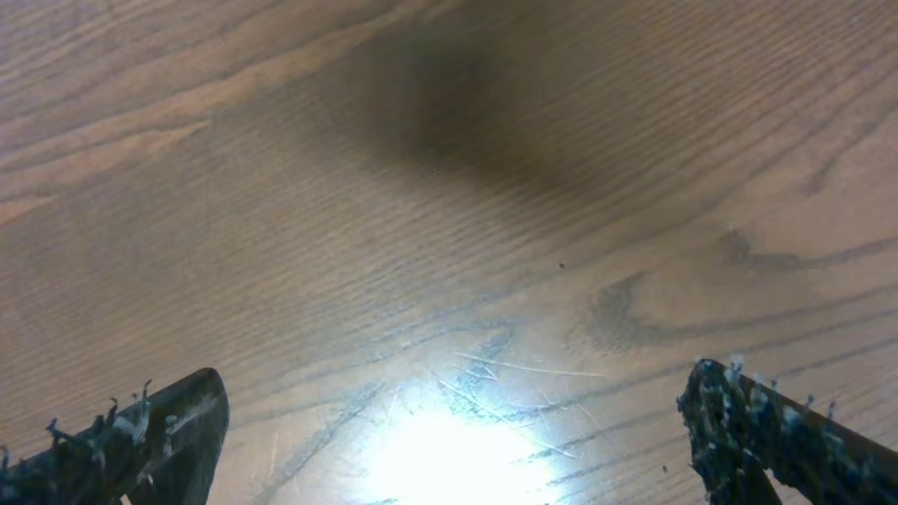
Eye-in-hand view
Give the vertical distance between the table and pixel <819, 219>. 0 millimeters
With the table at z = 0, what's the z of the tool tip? 159 millimeters
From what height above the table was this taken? 255 millimeters
